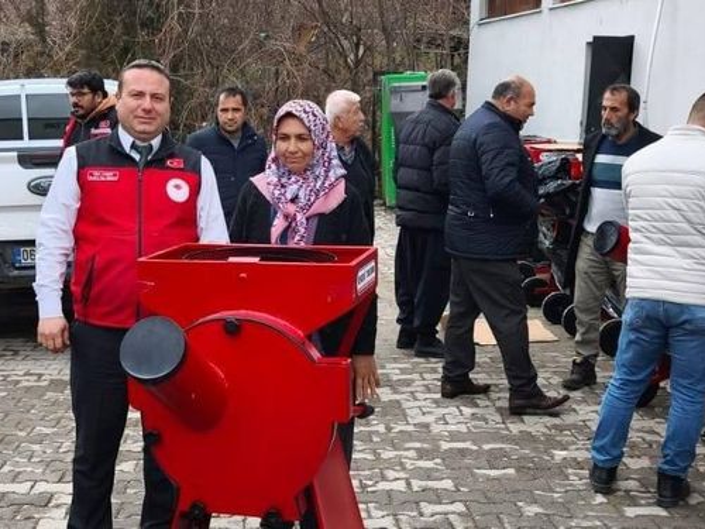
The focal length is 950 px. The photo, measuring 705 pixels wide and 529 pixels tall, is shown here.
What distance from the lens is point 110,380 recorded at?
3.21 m

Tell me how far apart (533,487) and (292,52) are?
11.3 m

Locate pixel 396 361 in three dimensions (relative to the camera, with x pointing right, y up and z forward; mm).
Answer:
(315, -691, 6739)

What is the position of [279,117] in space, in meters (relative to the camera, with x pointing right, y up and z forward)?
(-0.25, 0.50, 3.26)

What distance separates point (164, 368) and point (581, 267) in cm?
439

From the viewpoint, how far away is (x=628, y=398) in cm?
437

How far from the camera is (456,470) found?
465cm

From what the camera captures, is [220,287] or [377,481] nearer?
[220,287]

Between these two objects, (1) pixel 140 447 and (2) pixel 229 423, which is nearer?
(2) pixel 229 423

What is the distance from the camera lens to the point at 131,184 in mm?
3138

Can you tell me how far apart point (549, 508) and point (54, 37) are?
11.9 meters

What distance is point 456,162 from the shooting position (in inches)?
217

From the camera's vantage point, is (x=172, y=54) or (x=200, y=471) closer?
(x=200, y=471)

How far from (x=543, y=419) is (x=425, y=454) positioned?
96 centimetres

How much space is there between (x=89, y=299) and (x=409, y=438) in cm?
241

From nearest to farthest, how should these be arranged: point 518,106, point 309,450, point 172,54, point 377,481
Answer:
1. point 309,450
2. point 377,481
3. point 518,106
4. point 172,54

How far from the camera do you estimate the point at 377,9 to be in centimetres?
1666

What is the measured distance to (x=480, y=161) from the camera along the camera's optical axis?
5.35m

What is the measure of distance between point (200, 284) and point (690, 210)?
2.44m

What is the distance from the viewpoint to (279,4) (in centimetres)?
1585

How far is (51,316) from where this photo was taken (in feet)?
10.3

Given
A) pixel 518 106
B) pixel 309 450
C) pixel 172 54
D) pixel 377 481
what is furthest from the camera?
pixel 172 54

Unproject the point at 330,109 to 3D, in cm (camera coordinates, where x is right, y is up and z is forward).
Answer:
(-13, 95, 580)
